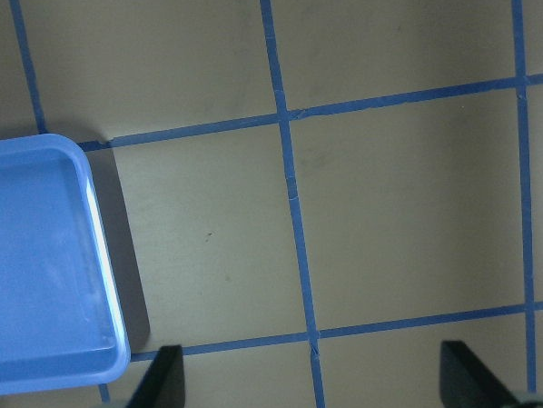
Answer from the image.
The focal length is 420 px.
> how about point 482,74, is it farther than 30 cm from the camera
Yes
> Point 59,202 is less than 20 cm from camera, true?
No
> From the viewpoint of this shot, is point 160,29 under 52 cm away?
Yes
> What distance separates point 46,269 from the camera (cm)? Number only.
45.8
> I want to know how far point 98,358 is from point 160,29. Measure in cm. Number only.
35.4
